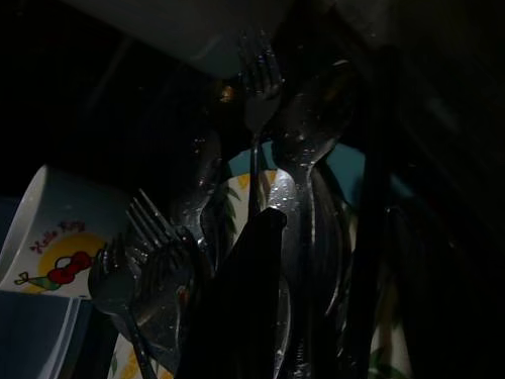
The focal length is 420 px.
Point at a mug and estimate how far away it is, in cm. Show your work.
Pixel: (68, 215)
Edges: (45, 293), (83, 179)
Span in pixels = sqrt((83 - 45)^2 + (293 - 179)^2) = 120 px
Physical span: about 7.7 cm
Distance = focal length * physical span / span in pixels = 420 * 7.7 / 120 = 26.9 cm
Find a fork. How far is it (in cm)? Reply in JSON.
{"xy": [261, 77], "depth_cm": 20.3}
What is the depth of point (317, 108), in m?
0.172
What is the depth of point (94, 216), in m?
0.270
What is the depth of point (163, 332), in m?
0.174
